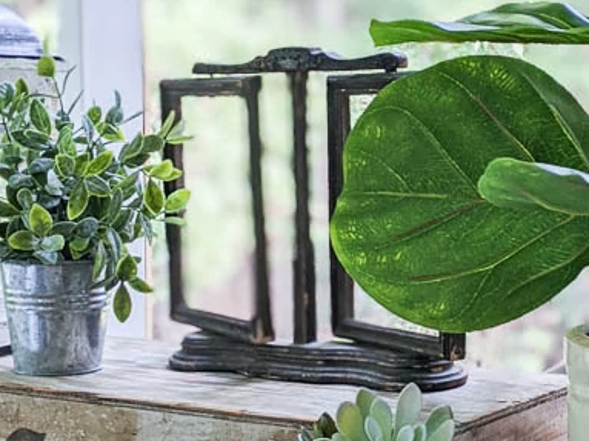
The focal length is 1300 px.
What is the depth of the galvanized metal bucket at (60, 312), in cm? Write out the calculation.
Edge pixels: (54, 263), (53, 377)
True span: about 10.1 cm
Apparent span = sqrt((54 - 53)^2 + (377 - 263)^2) = 114 px
Depth = focal length * true span / apparent span = 1300 * 10.1 / 114 = 115.2 cm
